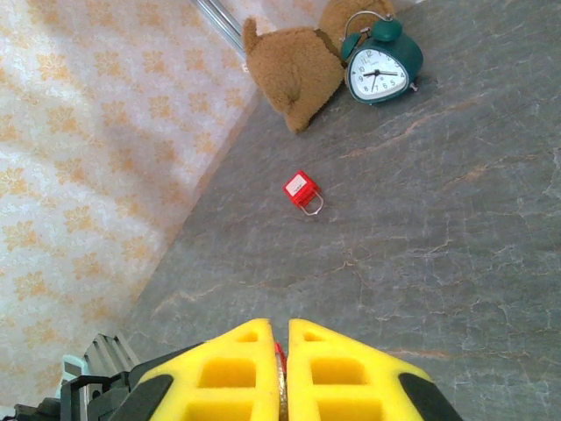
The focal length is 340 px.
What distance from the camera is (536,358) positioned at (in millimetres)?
217

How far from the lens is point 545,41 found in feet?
1.14

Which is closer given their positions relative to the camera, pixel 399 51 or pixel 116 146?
pixel 399 51

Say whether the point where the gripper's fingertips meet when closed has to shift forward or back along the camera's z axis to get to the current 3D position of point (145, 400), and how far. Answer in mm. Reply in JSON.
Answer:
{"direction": "back", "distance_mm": 37}

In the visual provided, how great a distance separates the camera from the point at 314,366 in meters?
0.07

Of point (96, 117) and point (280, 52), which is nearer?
point (280, 52)

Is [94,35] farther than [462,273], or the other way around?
[94,35]

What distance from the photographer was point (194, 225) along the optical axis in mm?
667

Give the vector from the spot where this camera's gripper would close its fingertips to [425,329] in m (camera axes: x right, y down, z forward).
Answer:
(0.113, 0.062, 0.179)

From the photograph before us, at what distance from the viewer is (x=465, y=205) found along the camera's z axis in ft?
1.01

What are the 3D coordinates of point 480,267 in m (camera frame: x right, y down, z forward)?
(0.156, 0.048, 0.270)

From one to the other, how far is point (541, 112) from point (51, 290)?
2.585ft

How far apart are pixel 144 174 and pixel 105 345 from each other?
0.34 m

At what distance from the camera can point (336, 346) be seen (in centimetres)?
7.4

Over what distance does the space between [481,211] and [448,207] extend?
0.03 meters

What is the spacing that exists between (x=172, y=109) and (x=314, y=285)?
0.56 meters

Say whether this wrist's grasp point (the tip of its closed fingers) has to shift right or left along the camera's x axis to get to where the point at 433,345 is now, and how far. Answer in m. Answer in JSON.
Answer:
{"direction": "right", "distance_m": 0.115}

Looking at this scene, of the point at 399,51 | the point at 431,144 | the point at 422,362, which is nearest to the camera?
the point at 422,362

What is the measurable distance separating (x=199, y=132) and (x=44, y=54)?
0.32 meters

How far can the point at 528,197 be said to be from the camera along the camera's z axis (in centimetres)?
27.4

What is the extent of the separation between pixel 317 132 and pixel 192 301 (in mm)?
330

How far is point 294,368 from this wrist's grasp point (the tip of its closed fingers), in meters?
0.03

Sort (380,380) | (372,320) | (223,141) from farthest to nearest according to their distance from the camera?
1. (223,141)
2. (372,320)
3. (380,380)

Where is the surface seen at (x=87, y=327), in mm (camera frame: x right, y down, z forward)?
(-395, 240, 681)

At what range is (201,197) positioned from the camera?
716 millimetres

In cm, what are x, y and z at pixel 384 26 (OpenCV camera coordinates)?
(11.8, -21.3, 40.1)

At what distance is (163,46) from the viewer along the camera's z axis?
2.402ft
